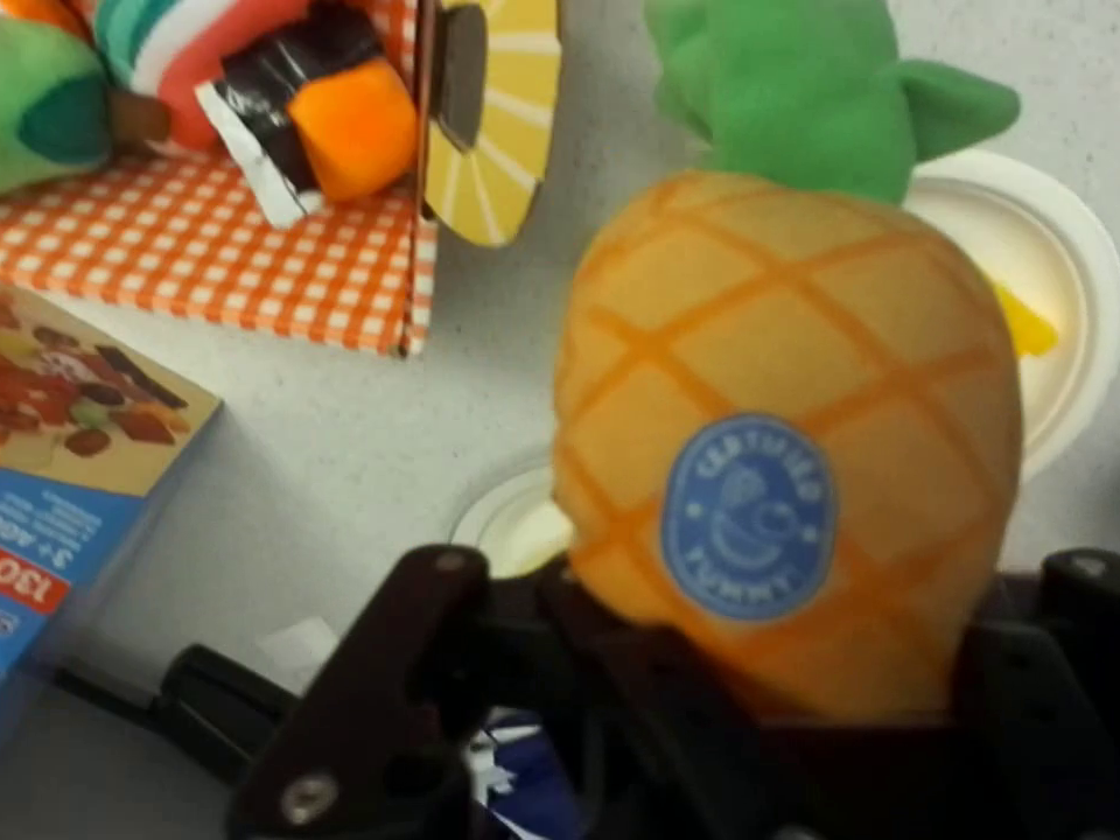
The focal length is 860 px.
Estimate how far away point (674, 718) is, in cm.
9.0
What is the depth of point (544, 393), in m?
0.39
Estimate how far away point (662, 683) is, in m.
0.10
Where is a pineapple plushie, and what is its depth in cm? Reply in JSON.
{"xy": [819, 386], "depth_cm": 10.5}
